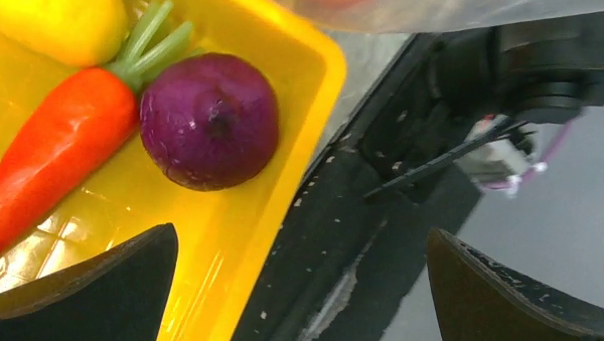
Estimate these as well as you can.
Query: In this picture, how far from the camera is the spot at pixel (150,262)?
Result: 126mm
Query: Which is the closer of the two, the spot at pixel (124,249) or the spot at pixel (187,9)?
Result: the spot at pixel (124,249)
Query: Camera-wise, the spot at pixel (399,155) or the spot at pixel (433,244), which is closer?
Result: the spot at pixel (433,244)
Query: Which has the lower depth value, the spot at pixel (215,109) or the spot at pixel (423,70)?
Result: the spot at pixel (215,109)
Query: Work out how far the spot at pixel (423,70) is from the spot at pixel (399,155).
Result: 67mm
